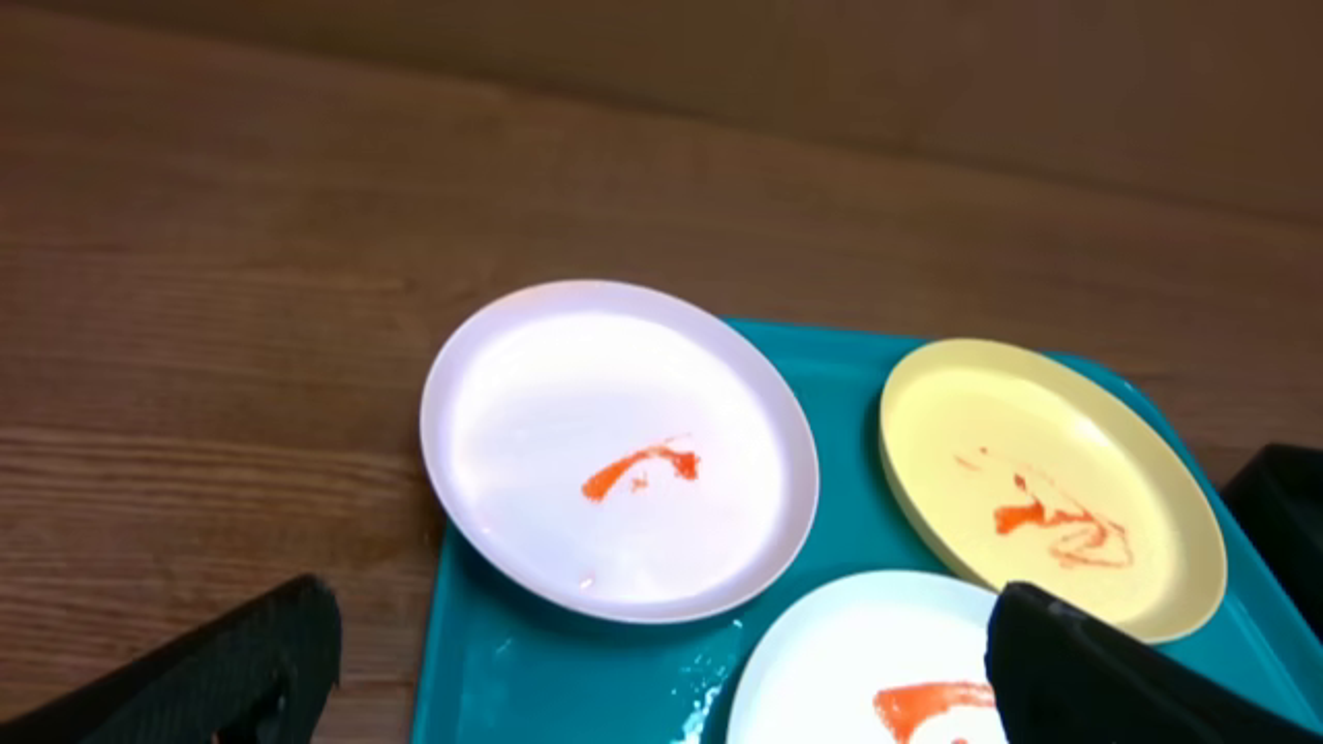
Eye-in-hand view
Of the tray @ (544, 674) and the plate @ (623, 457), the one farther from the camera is the plate.
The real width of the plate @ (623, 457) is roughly 18 cm.
